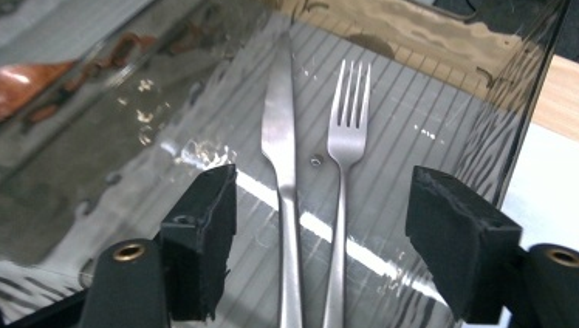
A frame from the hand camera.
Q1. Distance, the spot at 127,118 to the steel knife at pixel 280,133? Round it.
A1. Just about 9 centimetres.

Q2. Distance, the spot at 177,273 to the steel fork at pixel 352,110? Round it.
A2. Just about 17 centimetres.

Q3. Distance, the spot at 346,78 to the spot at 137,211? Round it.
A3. Just about 16 centimetres.

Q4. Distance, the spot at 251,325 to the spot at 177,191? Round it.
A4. Just about 8 centimetres.

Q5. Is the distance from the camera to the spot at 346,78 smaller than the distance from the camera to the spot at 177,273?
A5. Nope

